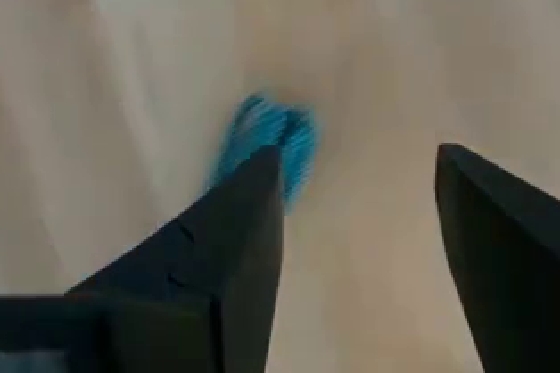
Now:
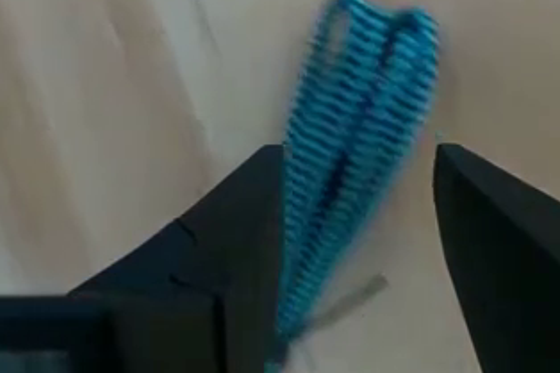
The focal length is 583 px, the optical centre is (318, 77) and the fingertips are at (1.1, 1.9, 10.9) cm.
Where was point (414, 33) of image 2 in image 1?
[303, 128]
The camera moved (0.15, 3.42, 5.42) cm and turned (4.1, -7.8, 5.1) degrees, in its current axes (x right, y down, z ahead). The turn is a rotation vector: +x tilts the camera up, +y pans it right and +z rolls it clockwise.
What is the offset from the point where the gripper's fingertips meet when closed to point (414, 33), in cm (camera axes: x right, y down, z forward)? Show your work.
Same point in image 1: (303, 128)
Lens distortion: small
Corrected for the turn = (303, 128) rotated by (-4.1, 7.8, -5.1) degrees = (389, 168)
Parallax in y = 168 - 33 = 135 px
Pixels from centre = 168 - 77 = 91 px
Depth = (focal length * move down - pixels from centre * move ahead) / parallax = (583 * 3.42 - 91 * 5.42) / 135 = (1993.86 - 493.22) / 135 = 1500.64 / 135 = 11.1 cm
Right of the camera = (x - centre x) * depth / focal length = (414 - 318) * 11.1 / 583 = 1.8 cm
Down from the camera = (y - centre y) * depth / focal length = (33 - 77) * 11.1 / 583 = -0.8 cm
Offset = (right, down, depth) - fingertips = (1.8, -0.8, 11.1) - (1.1, 1.9, 10.9) = (0.7, -2.7, 0.2) cm
Between the fingers? no
